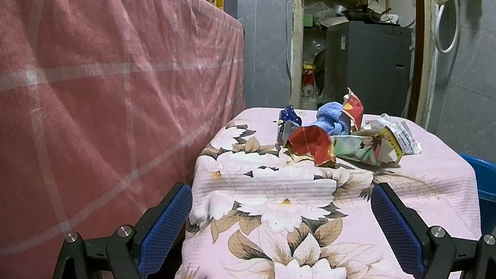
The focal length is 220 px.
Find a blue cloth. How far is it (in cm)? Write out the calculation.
Pixel: (332, 116)
Endpoints: (317, 109), (350, 128)
Span in pixels = √((350 − 317)² + (128 − 109)²) = 38 px
Actual span ≈ 6.3 cm
Distance = focal length × actual span / span in pixels = 220 × 6.3 / 38 = 36.5 cm
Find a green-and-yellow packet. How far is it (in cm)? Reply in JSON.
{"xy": [367, 148], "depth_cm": 26.6}
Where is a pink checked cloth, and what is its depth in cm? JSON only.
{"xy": [93, 82], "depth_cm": 12.1}
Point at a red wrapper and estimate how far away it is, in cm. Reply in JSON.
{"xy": [312, 145], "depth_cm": 30.0}
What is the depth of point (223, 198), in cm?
23.4
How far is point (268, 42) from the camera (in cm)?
88.5
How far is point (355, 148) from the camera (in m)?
0.281
